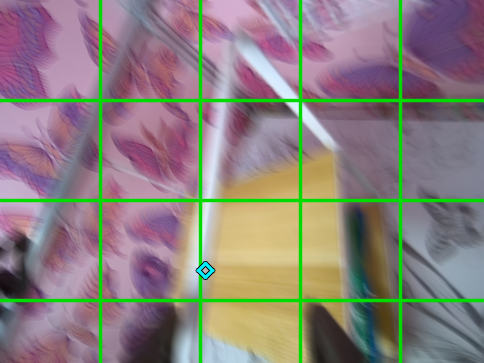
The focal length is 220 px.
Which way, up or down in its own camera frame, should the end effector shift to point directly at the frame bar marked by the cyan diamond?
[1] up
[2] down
1
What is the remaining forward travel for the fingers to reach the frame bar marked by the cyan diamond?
0.008 metres
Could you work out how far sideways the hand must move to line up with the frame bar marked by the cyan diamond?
Left 0.018 metres
